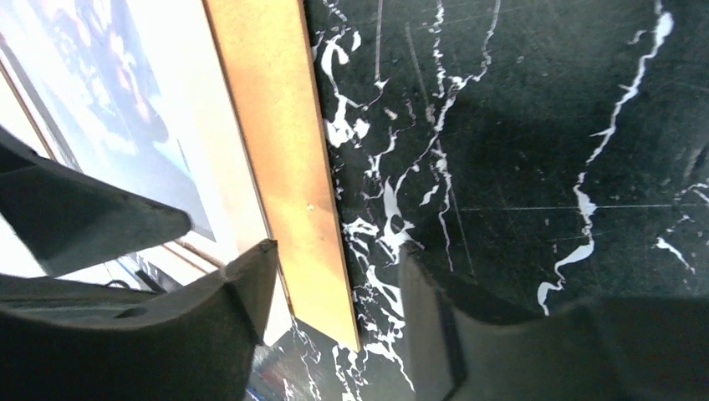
the brown backing board @ (259, 31) lateral position vs fingertips - Left: 2.9 centimetres.
remaining stroke from fingertips to the brown backing board @ (259, 31) - 6.1 centimetres.
